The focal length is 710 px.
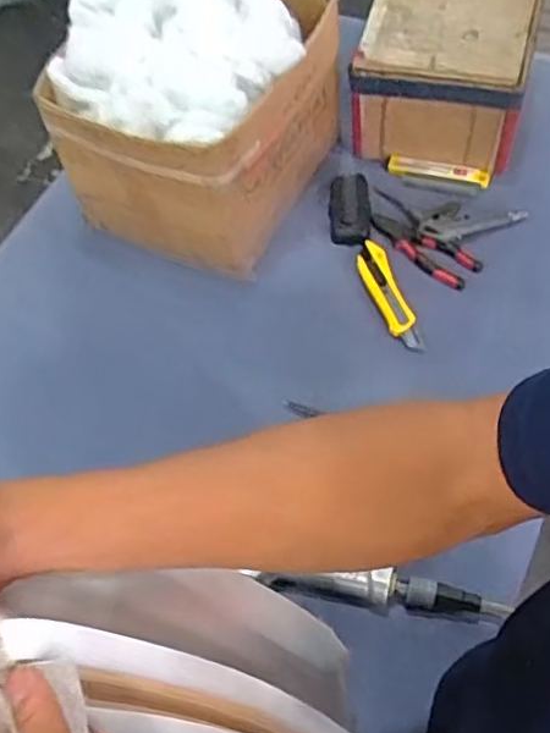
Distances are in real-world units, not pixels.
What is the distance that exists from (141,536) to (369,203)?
2.395 ft

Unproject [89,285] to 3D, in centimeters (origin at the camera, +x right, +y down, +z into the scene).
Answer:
(-22.3, -9.2, 90.5)

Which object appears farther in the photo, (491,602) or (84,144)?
(84,144)

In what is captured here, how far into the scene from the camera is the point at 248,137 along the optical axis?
810 millimetres

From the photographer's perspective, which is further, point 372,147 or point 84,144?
point 372,147

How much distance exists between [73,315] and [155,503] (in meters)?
0.599

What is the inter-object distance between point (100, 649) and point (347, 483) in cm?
13.1

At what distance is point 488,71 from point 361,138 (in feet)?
0.583

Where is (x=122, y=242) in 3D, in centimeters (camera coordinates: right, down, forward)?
(-19.5, -15.3, 97.1)

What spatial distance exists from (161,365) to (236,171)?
0.228 metres

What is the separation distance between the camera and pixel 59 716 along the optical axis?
0.245 meters

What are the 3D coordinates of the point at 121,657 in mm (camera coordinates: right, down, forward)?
(-68, 129, 300)

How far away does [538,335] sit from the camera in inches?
34.55

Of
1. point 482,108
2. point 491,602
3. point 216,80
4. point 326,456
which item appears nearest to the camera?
point 326,456

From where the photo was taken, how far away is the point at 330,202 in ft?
3.141

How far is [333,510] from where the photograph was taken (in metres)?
0.328

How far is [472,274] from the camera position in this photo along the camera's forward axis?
0.894 metres

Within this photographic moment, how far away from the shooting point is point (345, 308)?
0.877 m

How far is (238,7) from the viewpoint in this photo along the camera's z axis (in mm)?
864

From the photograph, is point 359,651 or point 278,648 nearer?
point 278,648

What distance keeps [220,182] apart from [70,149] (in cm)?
19.3

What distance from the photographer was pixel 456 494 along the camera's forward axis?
0.345 meters

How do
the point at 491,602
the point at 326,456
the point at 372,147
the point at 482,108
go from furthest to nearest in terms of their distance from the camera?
the point at 372,147, the point at 482,108, the point at 491,602, the point at 326,456
